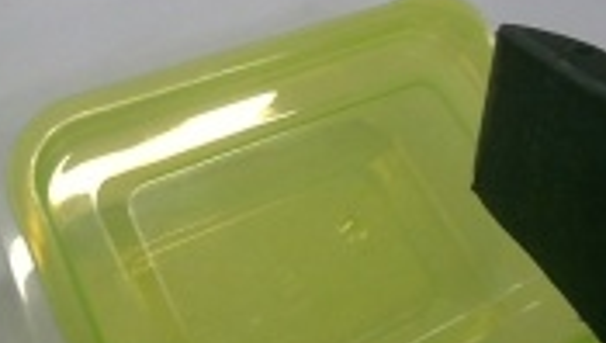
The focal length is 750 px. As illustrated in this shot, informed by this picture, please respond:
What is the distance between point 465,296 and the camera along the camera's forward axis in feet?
0.824

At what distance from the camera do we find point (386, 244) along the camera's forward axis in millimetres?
245

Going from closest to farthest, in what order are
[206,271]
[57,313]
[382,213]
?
[57,313], [206,271], [382,213]

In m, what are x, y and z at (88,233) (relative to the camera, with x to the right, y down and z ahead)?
(-0.053, 0.015, 0.181)

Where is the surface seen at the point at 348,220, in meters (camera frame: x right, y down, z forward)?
(0.013, 0.015, 0.242)

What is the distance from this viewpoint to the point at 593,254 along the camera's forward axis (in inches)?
3.76

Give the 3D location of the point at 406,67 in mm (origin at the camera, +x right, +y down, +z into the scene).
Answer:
(30, -31, 229)

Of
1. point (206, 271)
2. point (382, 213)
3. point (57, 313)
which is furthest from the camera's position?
point (382, 213)

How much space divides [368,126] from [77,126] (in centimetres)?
10.6

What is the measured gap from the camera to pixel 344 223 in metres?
0.241

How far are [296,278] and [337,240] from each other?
0.019 metres

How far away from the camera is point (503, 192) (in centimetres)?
11.3

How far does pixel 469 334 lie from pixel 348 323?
0.041 m

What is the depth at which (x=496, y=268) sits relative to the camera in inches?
10.24

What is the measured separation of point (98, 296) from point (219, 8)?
5.09 inches

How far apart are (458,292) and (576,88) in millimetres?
163

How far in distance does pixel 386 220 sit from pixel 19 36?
132 mm

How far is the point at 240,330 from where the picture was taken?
0.215m

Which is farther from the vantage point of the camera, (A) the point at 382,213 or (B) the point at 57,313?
(A) the point at 382,213

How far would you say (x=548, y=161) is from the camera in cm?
10.2

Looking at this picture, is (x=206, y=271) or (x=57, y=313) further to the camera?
(x=206, y=271)

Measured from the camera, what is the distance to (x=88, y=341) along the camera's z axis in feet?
0.511
